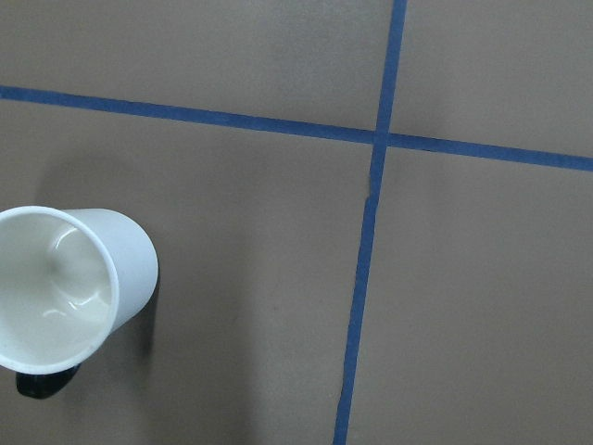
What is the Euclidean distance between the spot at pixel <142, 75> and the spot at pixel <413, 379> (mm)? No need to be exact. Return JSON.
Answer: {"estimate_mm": 309}
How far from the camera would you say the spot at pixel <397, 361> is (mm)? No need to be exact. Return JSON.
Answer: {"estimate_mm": 332}
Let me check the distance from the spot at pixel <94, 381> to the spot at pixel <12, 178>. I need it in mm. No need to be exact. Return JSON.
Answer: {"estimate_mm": 166}
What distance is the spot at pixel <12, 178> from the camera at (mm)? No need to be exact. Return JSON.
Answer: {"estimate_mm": 320}
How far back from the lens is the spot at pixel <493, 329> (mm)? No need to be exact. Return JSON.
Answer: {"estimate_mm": 331}
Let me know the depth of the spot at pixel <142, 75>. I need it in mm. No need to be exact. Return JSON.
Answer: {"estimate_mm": 315}
